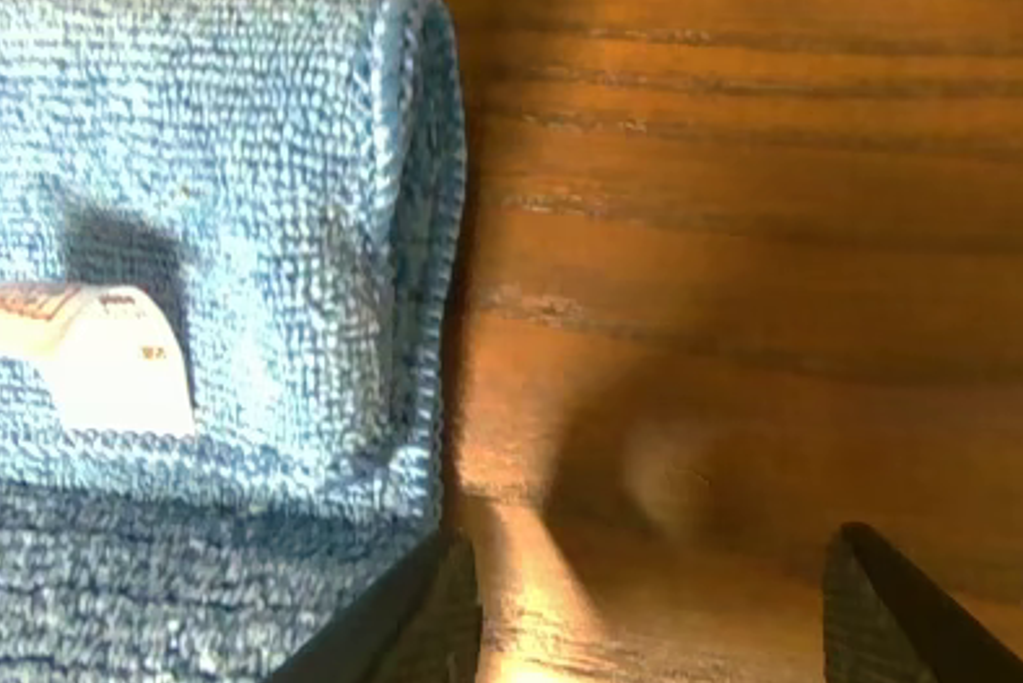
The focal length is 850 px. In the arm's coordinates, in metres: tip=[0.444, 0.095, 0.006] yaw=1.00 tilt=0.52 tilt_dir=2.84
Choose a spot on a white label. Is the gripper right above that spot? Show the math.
White label: pixel (89, 331)
Where the gripper would land: (652, 565)
Error right in the image ≈ -0.059 m
Error up in the image ≈ 0.030 m
Image right, in the arm's axes = (cos(yaw), sin(yaw)) = (cos(1.00), sin(1.00)) = (0.540, 0.841)
Image up, in the arm's axes = (-sin(yaw), cos(yaw)) = (-0.841, 0.540)
Move = error right · image right + error up · image up = -0.059 · (0.540, 0.841) + 0.030 · (-0.841, 0.540) = (-0.057, -0.033) m
New position = tip + move = (0.444, 0.095) + (-0.057, -0.033) = (0.387, 0.062) m
Distance to move = √((-0.057)² + (-0.033)²) = 0.066 m
Lined up (within 0.02 m)? 0.066 ≥ 0.02, so no
